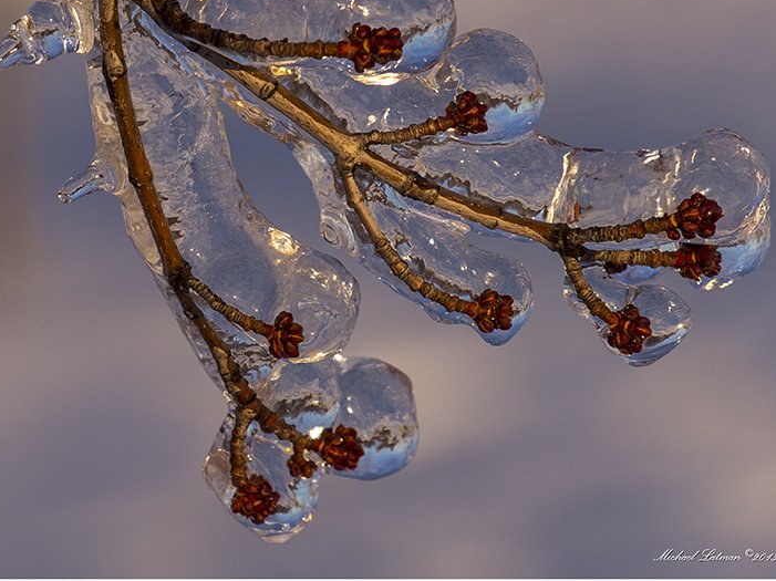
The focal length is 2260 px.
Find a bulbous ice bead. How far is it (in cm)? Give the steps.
Position in the image: (378, 415)
Edge pixels: (365, 358), (389, 475)
Span in pixels = √((389 − 365)² + (475 − 358)²) = 119 px
Physical span ≈ 1.5 cm
Distance from the camera = focal length × physical span / span in pixels = 2260 × 1.5 / 119 = 28.5 cm
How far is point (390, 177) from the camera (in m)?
0.27
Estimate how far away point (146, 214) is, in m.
0.27
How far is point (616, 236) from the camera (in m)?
0.27
